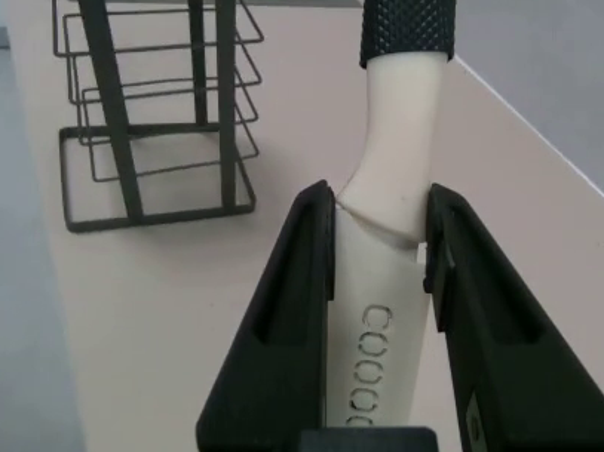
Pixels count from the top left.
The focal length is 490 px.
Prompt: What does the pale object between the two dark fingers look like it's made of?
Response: Its pale part looks like it is made of plastic.

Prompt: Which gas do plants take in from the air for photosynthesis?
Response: Carbon dioxide

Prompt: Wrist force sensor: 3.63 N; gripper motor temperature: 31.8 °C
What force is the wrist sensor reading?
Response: 3.63 N

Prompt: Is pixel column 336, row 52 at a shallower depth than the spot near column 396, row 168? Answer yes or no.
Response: No.

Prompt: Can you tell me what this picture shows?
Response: Two dark gripper fingers are around a long off-white object with a textured black end, above a pale surface where a black wire rack stands.

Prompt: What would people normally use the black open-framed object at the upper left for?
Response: It is normally used for holding or storing things.

